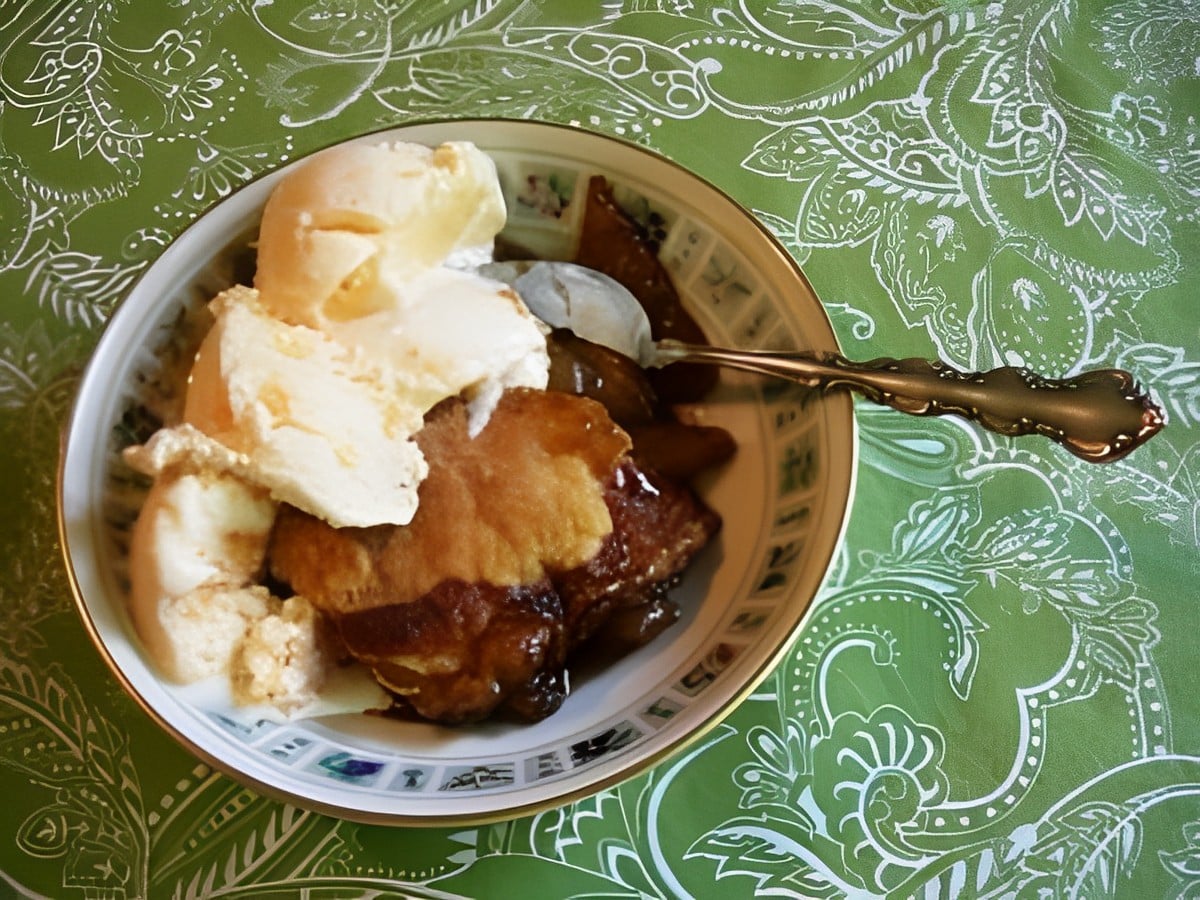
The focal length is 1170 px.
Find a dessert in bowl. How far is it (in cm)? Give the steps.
Position in the image: (600, 702)
Endpoints: (84, 618), (846, 408)
Size in the image = sqrt((846 - 84)^2 + (618 - 408)^2) = 790 px
Actual size: about 17.3 cm
Distance from the camera = focal length * actual size / size in the image = 1170 * 17.3 / 790 = 25.6 cm
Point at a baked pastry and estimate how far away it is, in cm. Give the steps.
Position in the image: (502, 558)
Endpoints: (332, 619), (689, 490)
Size in the image = sqrt((689 - 332)^2 + (619 - 490)^2) = 380 px
Actual size: about 8.2 cm
Distance from the camera = focal length * actual size / size in the image = 1170 * 8.2 / 380 = 25.2 cm
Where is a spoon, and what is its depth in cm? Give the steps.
Position in the image: (896, 385)
Endpoints: (479, 270), (1156, 433)
Size in the image = sqrt((1156 - 479)^2 + (433 - 270)^2) = 696 px
Actual size: about 14.8 cm
Distance from the camera = focal length * actual size / size in the image = 1170 * 14.8 / 696 = 24.9 cm
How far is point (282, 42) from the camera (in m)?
0.334
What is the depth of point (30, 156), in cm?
32.0
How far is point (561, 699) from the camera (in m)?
0.256
